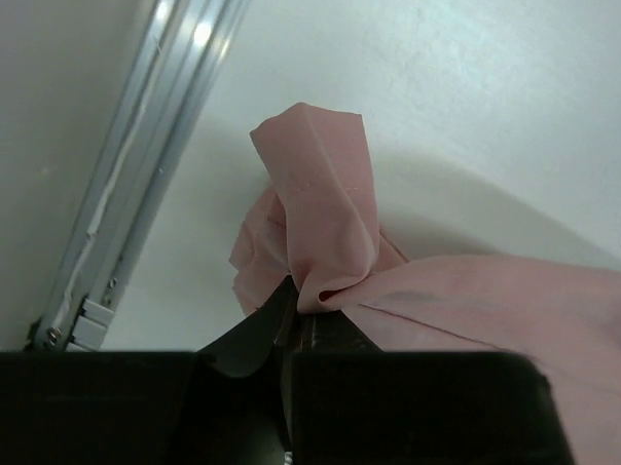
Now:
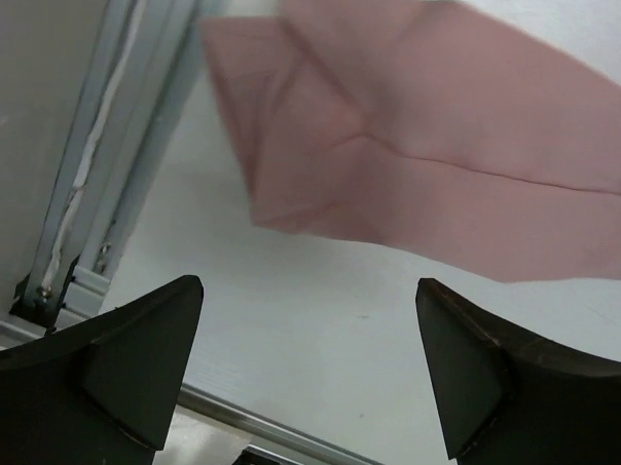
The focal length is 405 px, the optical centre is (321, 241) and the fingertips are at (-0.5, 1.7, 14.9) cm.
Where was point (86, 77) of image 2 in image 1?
[104, 145]
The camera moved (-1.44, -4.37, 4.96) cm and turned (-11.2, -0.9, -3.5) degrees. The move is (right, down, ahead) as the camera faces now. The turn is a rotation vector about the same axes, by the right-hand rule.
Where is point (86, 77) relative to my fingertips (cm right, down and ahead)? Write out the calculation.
Match in image 1: (104, 145)
Lens distortion: small
Corrected for the turn = (104, 145) rotated by (11.2, 0.9, 3.5) degrees = (106, 43)
Shift in y = 43 - 77 = -34 px
Pixels from centre = 43 - 241 = -198 px
Depth = (focal length × move down - pixels from centre × move ahead) / shift = (405 × (-4.37) - (-198) × 4.96) / (-34) = (-1769.85 - (-982.08)) / (-34) = -787.77 / (-34) = 23.2 cm
Right of the camera ≈ -13.6 cm
Down from the camera ≈ -9.5 cm
Offset = (right, down, depth) - fingertips = (-13.6, -9.5, 23.2) - (-0.5, 1.7, 14.9) = (-13.1, -11.2, 8.3) cm
Is that point where the fingertips would close? no
